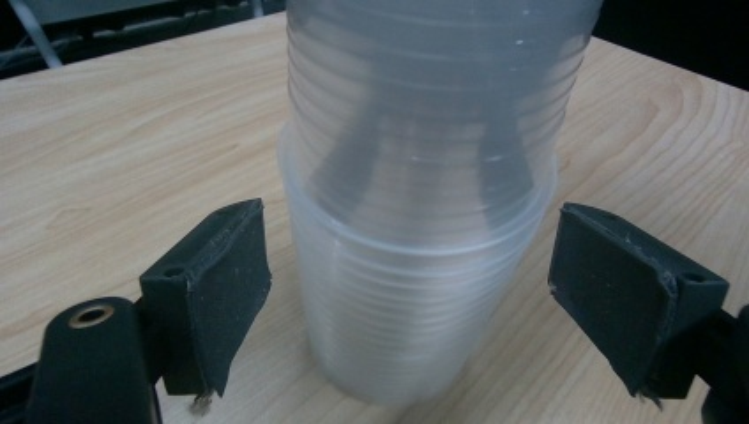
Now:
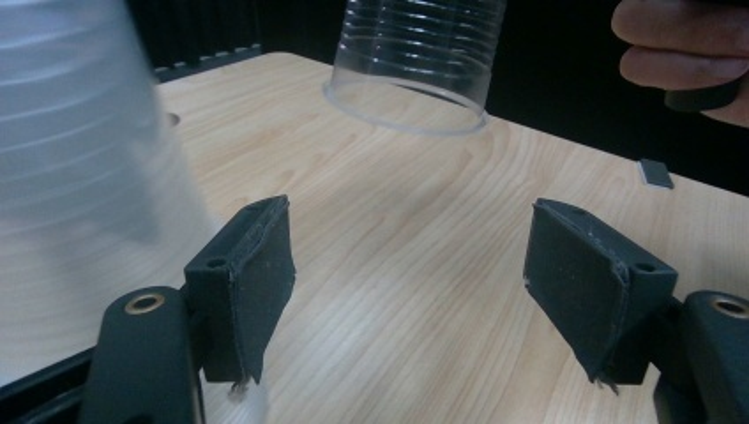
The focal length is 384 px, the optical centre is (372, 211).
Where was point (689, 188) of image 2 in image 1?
out of view
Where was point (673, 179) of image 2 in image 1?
out of view
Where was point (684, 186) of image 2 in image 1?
out of view
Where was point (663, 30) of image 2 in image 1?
out of view
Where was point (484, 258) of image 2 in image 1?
[690, 219]
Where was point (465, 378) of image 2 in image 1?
hidden
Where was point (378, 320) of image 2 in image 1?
hidden
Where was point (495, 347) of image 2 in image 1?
hidden
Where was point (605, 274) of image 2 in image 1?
on the gripper
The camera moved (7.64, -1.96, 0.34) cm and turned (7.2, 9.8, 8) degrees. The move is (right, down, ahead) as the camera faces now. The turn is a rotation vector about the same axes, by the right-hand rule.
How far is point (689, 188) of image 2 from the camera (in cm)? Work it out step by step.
Same point in image 1: out of view, so can't triangulate
Depth by eye ~ 33.6 cm
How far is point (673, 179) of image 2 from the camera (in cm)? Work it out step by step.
Same point in image 1: out of view, so can't triangulate
Depth by eye ~ 34.6 cm
